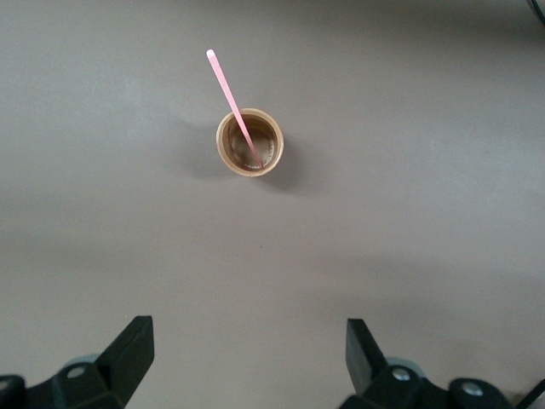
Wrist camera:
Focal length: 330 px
(1) Imagine walking toward the camera from a point far beyond both objects along its line of sight. Which would you reach first, the pink chopstick seen at 210,54 or the tan cup seen at 264,141?
Solution: the tan cup
(2) Would it be accurate to say the tan cup seen at 264,141 is farther from the camera than the pink chopstick seen at 210,54?
Solution: yes
(3) In top-left-origin pixel coordinates, would checking whether the y of the tan cup seen at 264,141 is below the y of the pink chopstick seen at 210,54 numerically return true?
Solution: no
